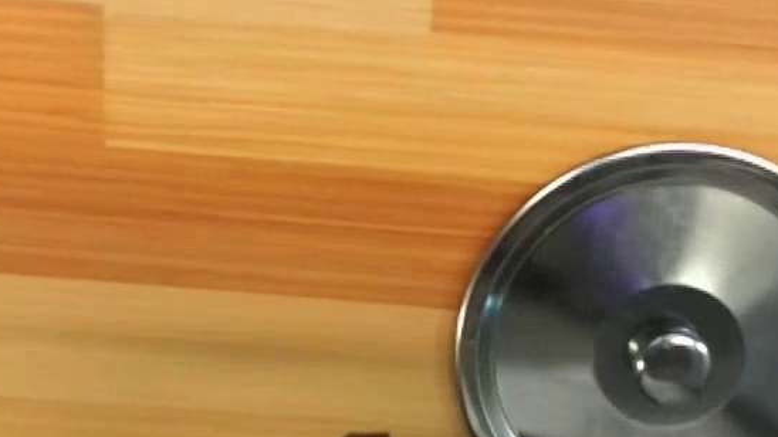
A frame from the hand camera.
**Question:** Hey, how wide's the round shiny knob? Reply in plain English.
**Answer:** A grasp on the round shiny knob requires a jaw opening of about 1.8 centimeters.

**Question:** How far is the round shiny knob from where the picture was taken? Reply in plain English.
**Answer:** The z-distance from the camera to the round shiny knob is 24.3 centimeters.

